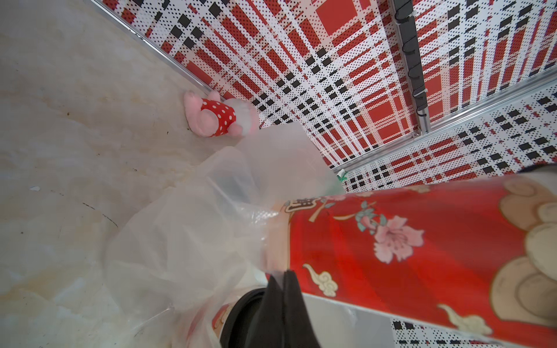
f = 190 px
> Check whether the distance from the camera to the spot at (398,38) exceeds 30 centimeters.
Yes.
> Is the spot at (93,215) further away from the camera than the spot at (449,271)?
Yes.
> The spot at (229,92) is less than 30 centimeters from camera, true?
No.
